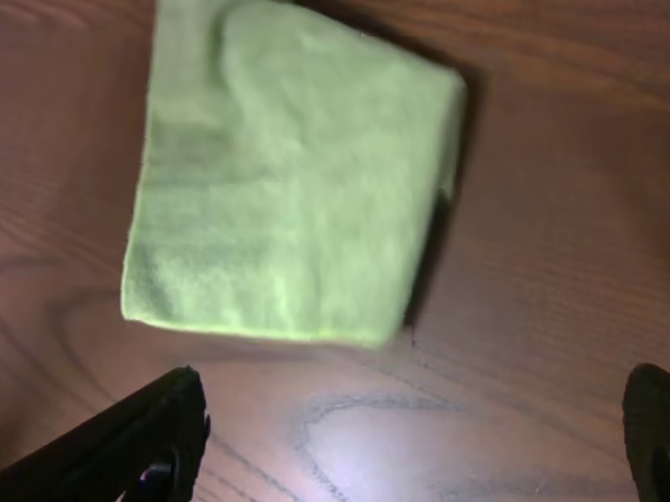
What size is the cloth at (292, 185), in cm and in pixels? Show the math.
Physical size ≈ 19.4 cm
Edge pixels: (275, 338), (313, 12)
Size in pixels = sqrt((313 - 275)^2 + (338 - 12)^2) = 328 px
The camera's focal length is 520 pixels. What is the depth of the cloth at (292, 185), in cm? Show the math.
Depth = focal length * physical size / size in pixels = 520 * 19.4 / 328 = 30.8 cm
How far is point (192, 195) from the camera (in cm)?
32.0
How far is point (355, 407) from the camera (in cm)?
28.6
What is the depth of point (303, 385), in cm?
29.8
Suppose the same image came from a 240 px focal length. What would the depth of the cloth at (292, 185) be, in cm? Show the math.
Depth = focal length * physical size / size in pixels = 240 * 19.4 / 328 = 14.2 cm
